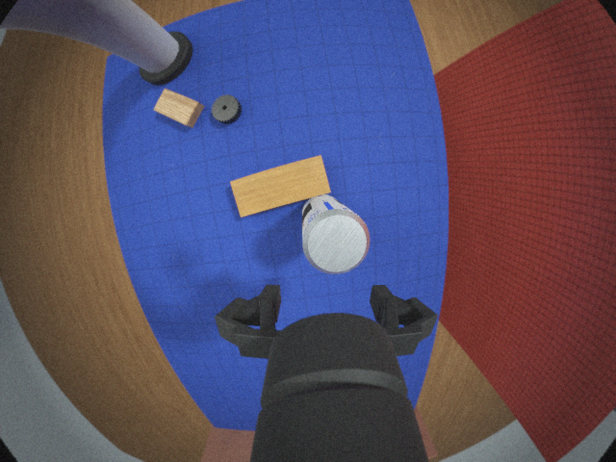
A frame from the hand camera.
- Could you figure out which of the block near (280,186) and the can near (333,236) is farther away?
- The block is the farther one.
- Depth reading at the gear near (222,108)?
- It's about 24.8 centimetres away.
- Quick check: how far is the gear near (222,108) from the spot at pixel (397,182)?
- I get 25.1 centimetres.
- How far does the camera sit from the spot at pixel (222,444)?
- Looks like 38.4 centimetres.
